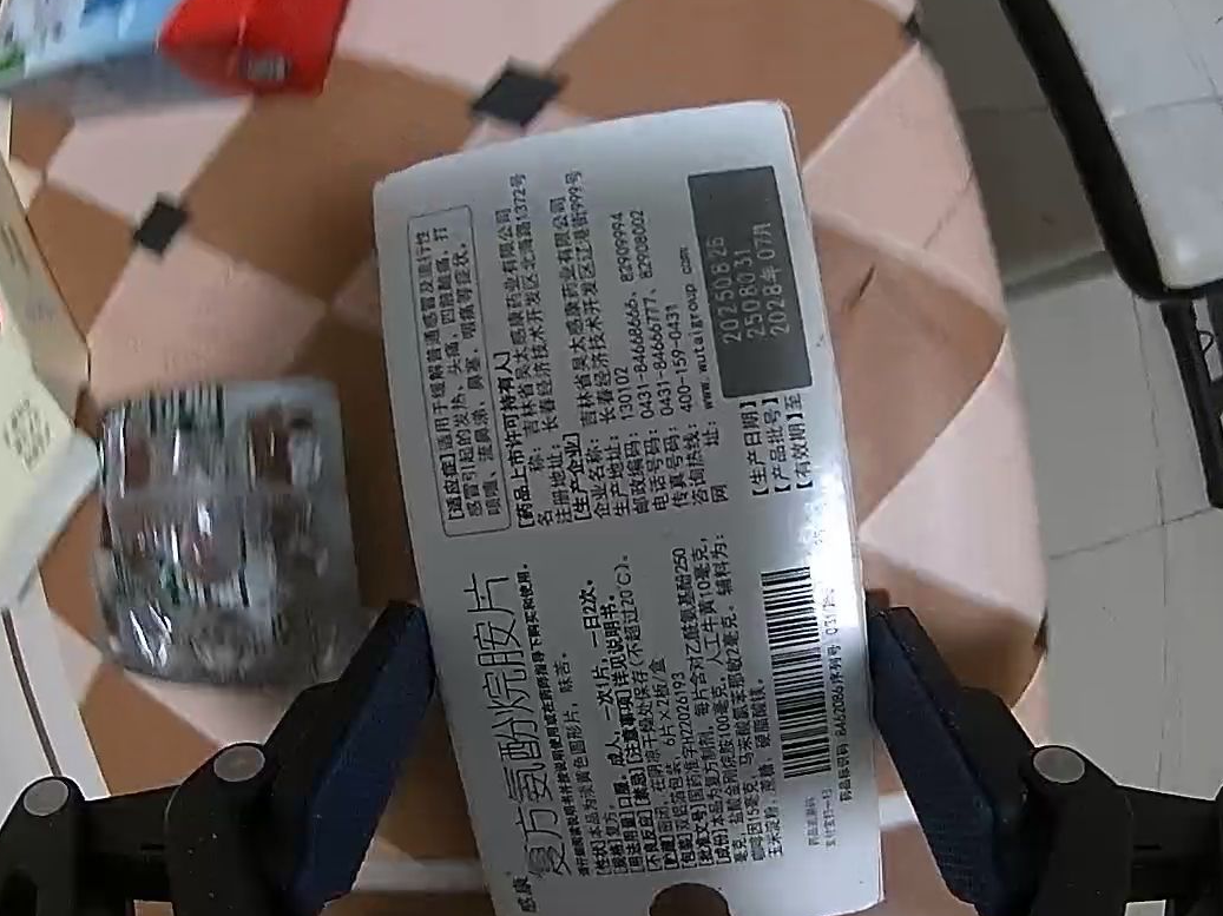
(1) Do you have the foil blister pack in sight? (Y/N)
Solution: Y.
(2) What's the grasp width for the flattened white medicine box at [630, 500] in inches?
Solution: 2.7 inches.
